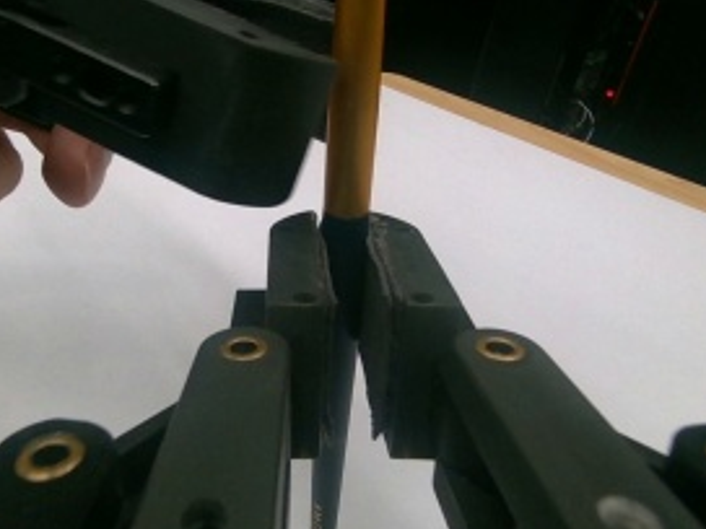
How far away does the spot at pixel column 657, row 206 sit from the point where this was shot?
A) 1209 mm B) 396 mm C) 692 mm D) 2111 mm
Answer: B)
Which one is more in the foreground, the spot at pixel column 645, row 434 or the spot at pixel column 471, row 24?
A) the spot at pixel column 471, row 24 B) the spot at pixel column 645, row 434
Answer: B)
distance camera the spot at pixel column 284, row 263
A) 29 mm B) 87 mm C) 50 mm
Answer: B)
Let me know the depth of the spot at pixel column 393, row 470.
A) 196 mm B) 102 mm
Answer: A)
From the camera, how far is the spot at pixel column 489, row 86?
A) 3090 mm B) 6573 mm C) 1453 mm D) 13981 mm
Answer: C)
